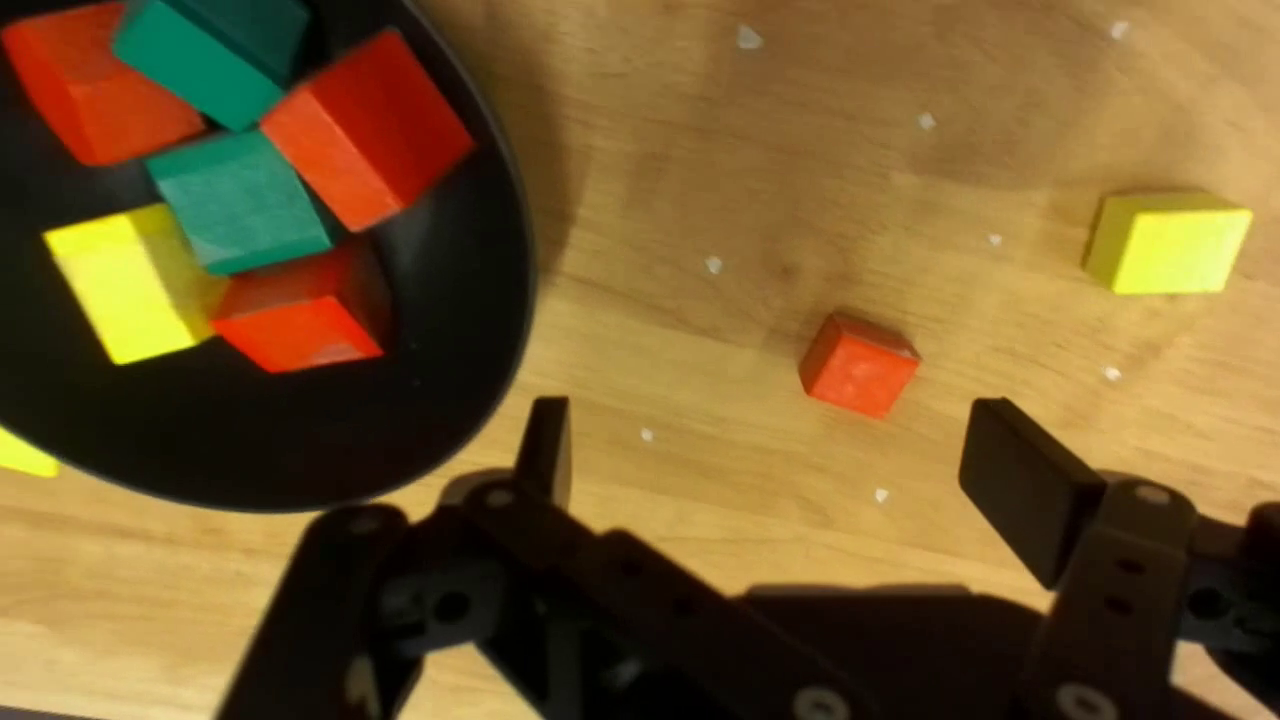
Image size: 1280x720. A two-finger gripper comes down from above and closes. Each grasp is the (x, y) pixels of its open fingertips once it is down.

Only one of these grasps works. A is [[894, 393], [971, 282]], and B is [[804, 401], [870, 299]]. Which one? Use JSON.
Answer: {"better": "B", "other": "finger_hits_object"}

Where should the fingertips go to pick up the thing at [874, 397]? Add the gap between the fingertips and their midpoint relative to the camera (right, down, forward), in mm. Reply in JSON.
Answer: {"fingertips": [[788, 335], [918, 382]], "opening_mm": 55, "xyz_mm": [78, -2, 271]}

